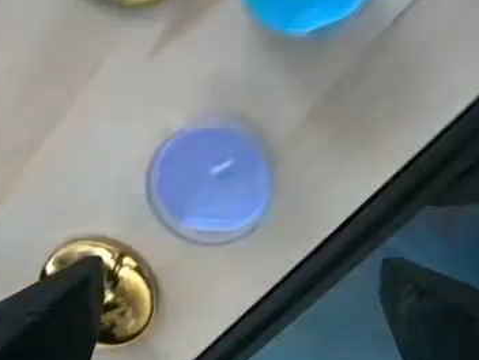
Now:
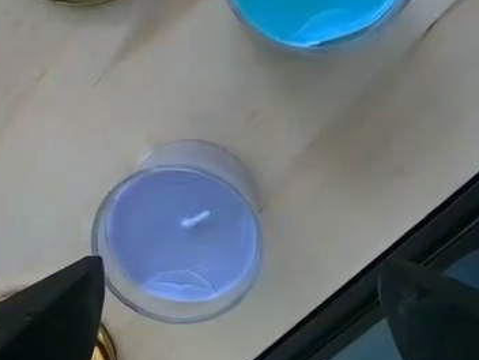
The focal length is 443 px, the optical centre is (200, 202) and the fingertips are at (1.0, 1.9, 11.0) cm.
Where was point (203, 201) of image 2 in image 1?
[229, 151]
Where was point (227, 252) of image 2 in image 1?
[245, 195]
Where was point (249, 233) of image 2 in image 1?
[262, 181]
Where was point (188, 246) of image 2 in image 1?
[217, 191]
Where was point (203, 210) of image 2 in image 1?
[228, 159]
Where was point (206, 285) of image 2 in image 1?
[230, 219]
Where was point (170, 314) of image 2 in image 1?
[203, 239]
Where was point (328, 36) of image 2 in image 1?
[318, 24]
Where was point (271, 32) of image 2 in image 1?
[275, 23]
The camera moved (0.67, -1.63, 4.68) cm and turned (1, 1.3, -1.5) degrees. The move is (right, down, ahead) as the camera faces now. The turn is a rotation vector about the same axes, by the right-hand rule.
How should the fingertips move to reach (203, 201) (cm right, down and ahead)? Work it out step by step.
Same point in image 1: (229, 151)
Lens distortion: small
With the camera's turn undone = (229, 151) rotated by (-1, -1.3, 1.5) degrees = (220, 160)
Disparity in y = 160 - 201 = -41 px
Pixels from centre = 160 - 202 = -42 px
Depth = (focal length * move down - pixels from centre * move ahead) / disparity = (443 * (-1.63) - (-42) * 4.68) / (-41) = (-722.09 - (-196.56)) / (-41) = -525.53 / (-41) = 12.8 cm
Right of the camera = (x - centre x) * depth / focal length = (203 - 200) * 12.8 / 443 = 0.1 cm
Down from the camera = (y - centre y) * depth / focal length = (201 - 202) * 12.8 / 443 = 0.0 cm
Offset = (right, down, depth) - fingertips = (0.1, 0.0, 12.8) - (1.0, 1.9, 11.0) = (-0.9, -1.9, 1.8) cm
Between the fingers? no
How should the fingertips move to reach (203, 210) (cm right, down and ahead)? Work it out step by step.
Same point in image 1: (228, 159)
Lens distortion: small
With the camera's turn undone = (228, 159) rotated by (-1, -1.3, 1.5) degrees = (219, 167)
Disparity in y = 167 - 210 = -43 px
Pixels from centre = 167 - 202 = -35 px
Depth = (focal length * move down - pixels from centre * move ahead) / disparity = (443 * (-1.63) - (-35) * 4.68) / (-43) = (-722.09 - (-163.8)) / (-43) = -558.29 / (-43) = 13.0 cm
Right of the camera = (x - centre x) * depth / focal length = (203 - 200) * 13.0 / 443 = 0.1 cm
Down from the camera = (y - centre y) * depth / focal length = (210 - 202) * 13.0 / 443 = 0.2 cm
Offset = (right, down, depth) - fingertips = (0.1, 0.2, 13.0) - (1.0, 1.9, 11.0) = (-0.9, -1.7, 2.0) cm
Between the fingers? no
